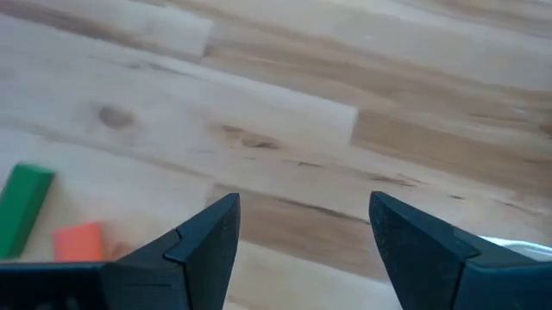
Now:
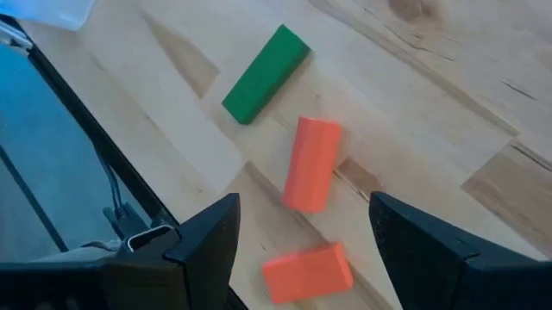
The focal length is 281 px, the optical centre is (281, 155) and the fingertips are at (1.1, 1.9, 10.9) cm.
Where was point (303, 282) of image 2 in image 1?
out of view
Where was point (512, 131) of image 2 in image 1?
[208, 176]
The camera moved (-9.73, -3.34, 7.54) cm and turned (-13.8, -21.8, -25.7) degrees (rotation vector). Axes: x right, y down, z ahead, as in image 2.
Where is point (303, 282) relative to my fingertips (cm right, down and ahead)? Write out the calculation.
In image 1: out of view, so can't triangulate
Depth by eye ≈ 19.8 cm
Right of the camera = (x − centre x) × depth ÷ focal length = (303 − 281) × 19.8 ÷ 281 = 1.6 cm
Down from the camera = (y − centre y) × depth ÷ focal length = (282 − 155) × 19.8 ÷ 281 = 8.9 cm
From the fingertips = (right, down, depth) − fingertips = (1.6, 8.9, 19.8) − (1.1, 1.9, 10.9) = (0.5, 7.0, 8.9) cm
Between the fingers? no
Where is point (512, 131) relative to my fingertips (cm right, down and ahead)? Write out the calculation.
In image 1: (208, 176)
Lens distortion: small
With the camera's turn undone = (208, 176) rotated by (13.8, 21.8, 25.7) degrees = (327, 100)
Shift in x = 327 − 512 = -185 px
Pixels from centre = 327 − 281 = 46 px
Depth = (focal length × move right − pixels from centre × move ahead) ÷ shift = (281 × (-9.73) − 46 × 7.54) ÷ (-185) = (-2734.13 − 346.84) ÷ (-185) = -3080.97 ÷ (-185) = 16.7 cm
Right of the camera ≈ 14.0 cm
Down from the camera ≈ -1.4 cm
From the fingertips = (right, down, depth) − fingertips = (14.0, -1.4, 16.7) − (1.1, 1.9, 10.9) = (12.9, -3.3, 5.8) cm
Between the fingers? no
